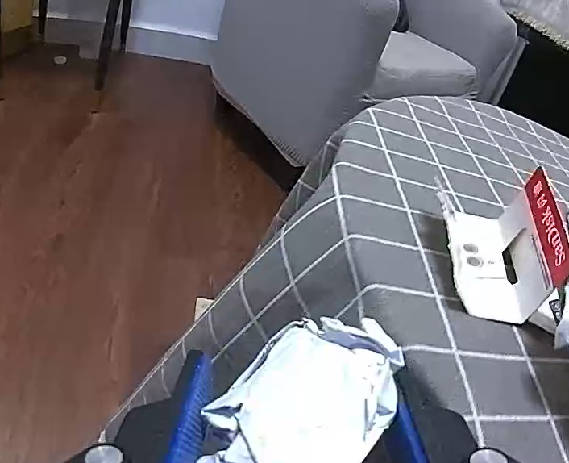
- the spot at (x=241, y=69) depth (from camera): 118 centimeters.
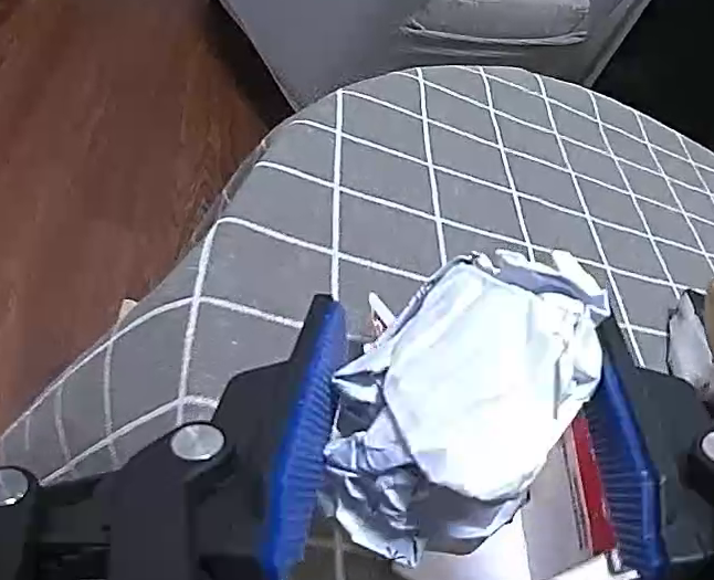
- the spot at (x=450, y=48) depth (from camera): 98 centimeters.
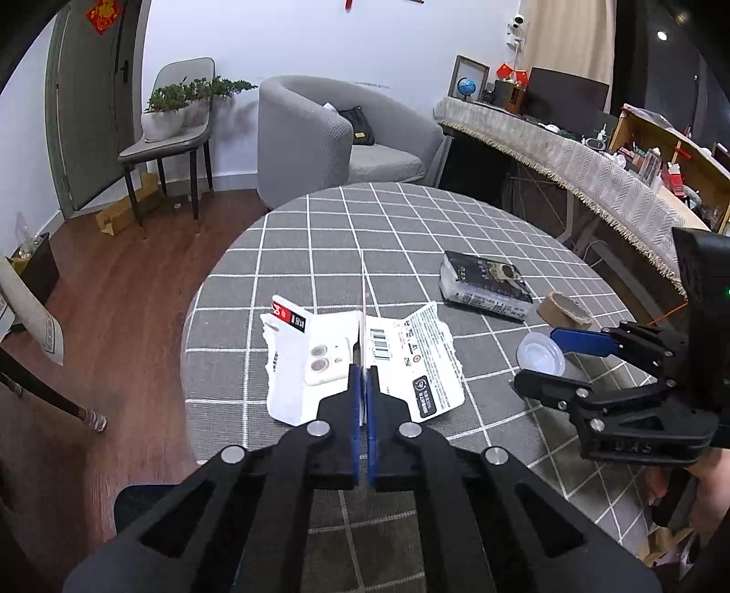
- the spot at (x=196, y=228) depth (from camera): 110 centimeters.
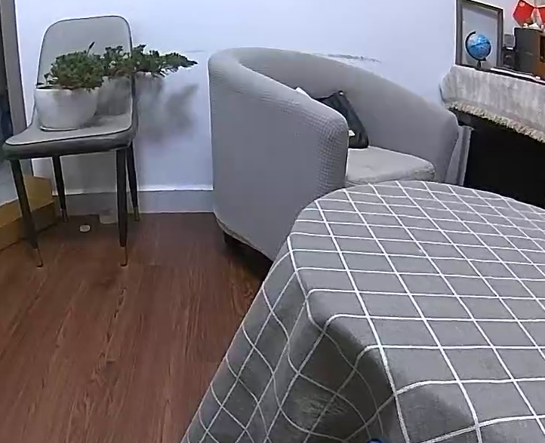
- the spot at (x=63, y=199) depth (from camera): 173 centimeters.
